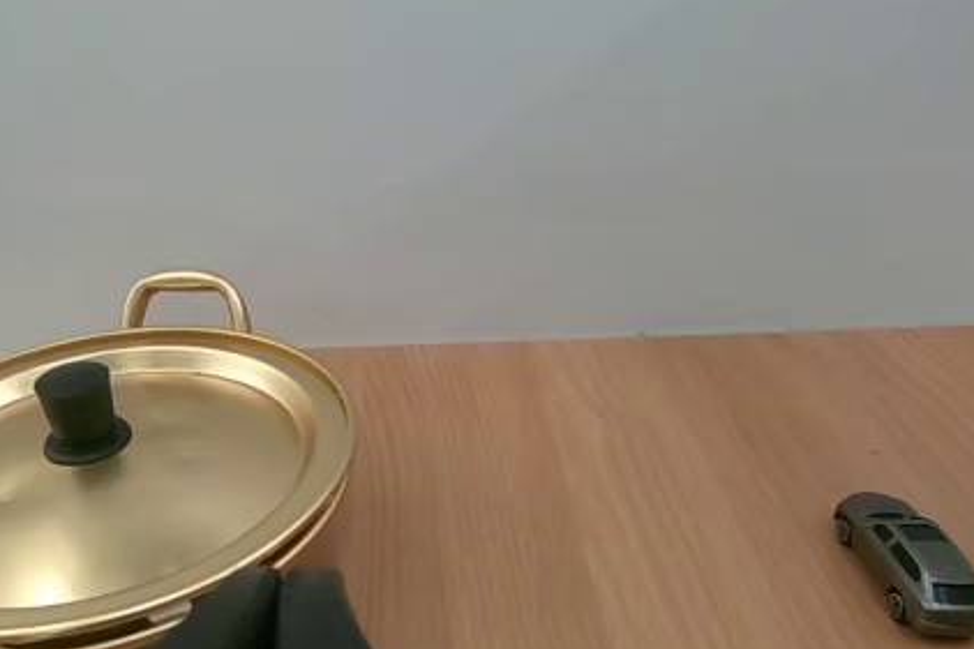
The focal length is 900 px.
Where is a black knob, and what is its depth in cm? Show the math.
Location: (84, 416)
Endpoints: (75, 361), (91, 464)
Size in the image = √((91 - 75)² + (464 - 361)²) = 104 px
Actual size ≈ 3.2 cm
Distance from the camera = focal length × actual size / size in the image = 900 × 3.2 / 104 = 27.7 cm
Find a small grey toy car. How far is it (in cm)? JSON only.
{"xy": [915, 562], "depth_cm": 29.9}
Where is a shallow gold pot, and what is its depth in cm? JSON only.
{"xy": [84, 502], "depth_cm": 26.0}
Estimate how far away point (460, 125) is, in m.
0.443
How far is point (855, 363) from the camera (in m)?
0.459
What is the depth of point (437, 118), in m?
0.441
